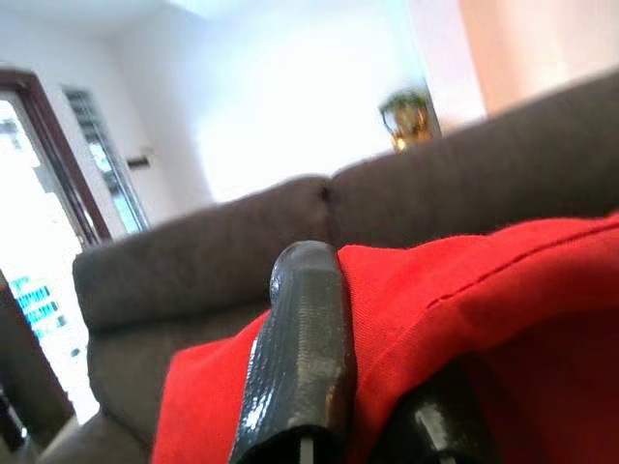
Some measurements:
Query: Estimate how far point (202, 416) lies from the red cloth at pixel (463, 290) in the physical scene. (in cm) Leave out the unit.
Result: 6.5
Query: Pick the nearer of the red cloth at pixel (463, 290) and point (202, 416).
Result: red cloth at pixel (463, 290)
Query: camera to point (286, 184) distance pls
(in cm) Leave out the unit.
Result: 77.9
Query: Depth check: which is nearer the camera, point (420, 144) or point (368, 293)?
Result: point (368, 293)
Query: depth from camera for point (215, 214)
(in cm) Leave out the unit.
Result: 80.0
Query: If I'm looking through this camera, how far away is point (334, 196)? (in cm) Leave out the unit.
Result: 72.6
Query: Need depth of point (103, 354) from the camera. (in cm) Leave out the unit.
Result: 88.1
